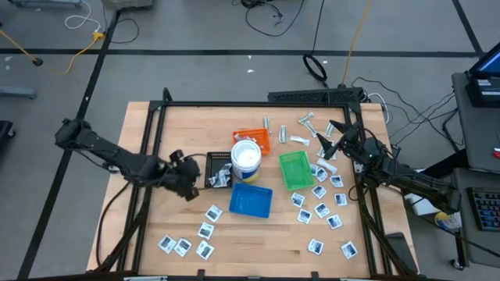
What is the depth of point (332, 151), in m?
0.883
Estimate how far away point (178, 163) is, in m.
0.878
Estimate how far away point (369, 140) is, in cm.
81.7
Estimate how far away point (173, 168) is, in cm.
81.9
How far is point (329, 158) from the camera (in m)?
0.898
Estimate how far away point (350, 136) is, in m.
0.849
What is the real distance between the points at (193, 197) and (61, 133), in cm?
42.6
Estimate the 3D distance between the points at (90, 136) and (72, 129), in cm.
8.2
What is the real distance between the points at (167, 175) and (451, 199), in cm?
92.9
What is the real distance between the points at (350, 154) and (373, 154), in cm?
9.9
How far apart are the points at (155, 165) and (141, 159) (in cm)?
4.1
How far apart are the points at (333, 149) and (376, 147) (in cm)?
13.6
